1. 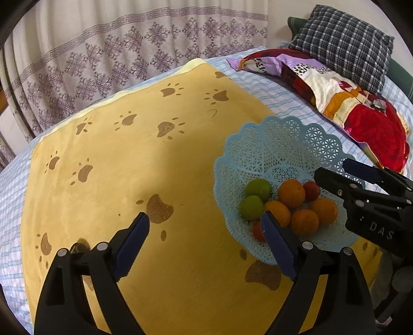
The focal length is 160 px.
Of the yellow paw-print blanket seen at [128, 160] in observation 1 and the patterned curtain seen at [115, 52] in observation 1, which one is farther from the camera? patterned curtain
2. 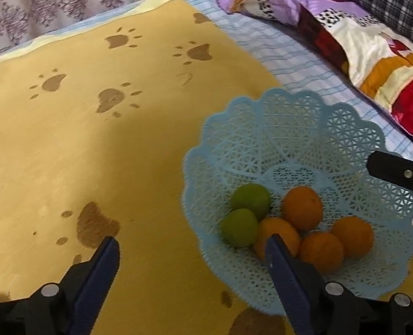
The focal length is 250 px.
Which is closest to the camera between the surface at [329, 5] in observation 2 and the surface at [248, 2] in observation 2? surface at [329, 5] in observation 2
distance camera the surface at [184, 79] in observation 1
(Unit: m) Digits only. 0.405
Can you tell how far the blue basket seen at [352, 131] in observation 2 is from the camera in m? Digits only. 0.237
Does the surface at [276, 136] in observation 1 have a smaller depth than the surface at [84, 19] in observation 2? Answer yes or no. yes
